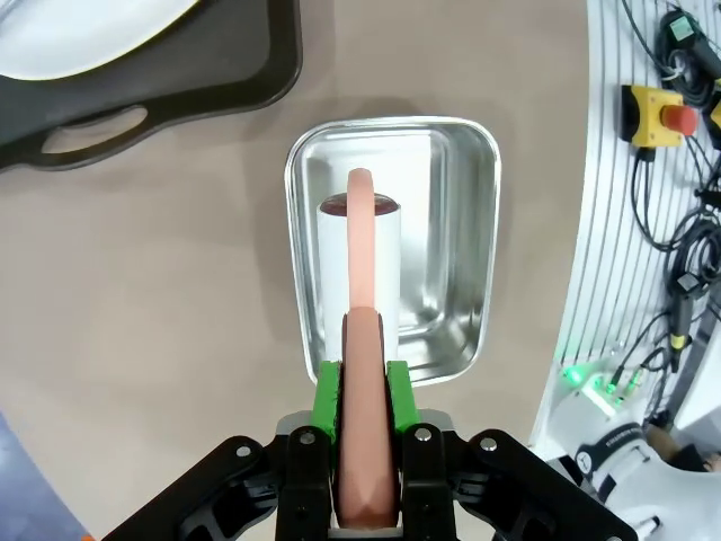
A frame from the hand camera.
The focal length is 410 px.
What distance separates the spot at pixel [518, 298] from the camera, in centimetres? 34
Which is the more faraway one, the spot at pixel [475, 333] or the spot at pixel [652, 19]? spot at pixel [652, 19]
So how far away from us is the spot at pixel [481, 281] in this picture, in centimetres? 27
When you look at this picture and think about how far things are from the camera, which would you say is nearer, the spot at pixel [608, 25] or the spot at pixel [204, 214]? spot at pixel [204, 214]
How far does the spot at pixel [290, 118] lie from the point of view of this shot, in centimetres? 25
Determine the distance from the spot at pixel [608, 25] to the spot at pixel [475, 333]. (Unit: centimetres) 45
Between the spot at pixel [652, 19] and the spot at pixel [518, 298], what's the distance, in centimetres? 47
distance the spot at pixel [481, 281] and the spot at pixel [204, 214]
(Unit: centimetres) 19
